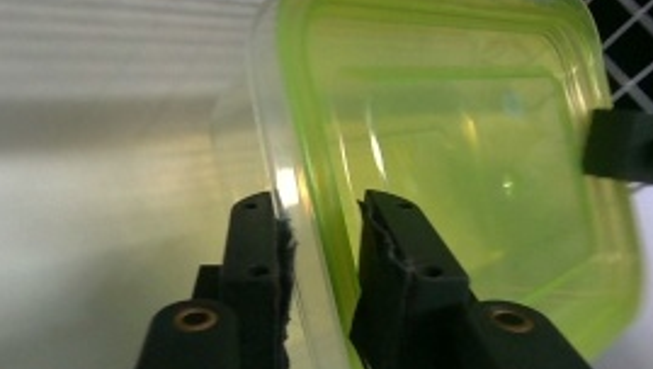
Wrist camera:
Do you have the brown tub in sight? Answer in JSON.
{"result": false}
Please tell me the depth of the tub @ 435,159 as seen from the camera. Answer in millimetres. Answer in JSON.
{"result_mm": 174}
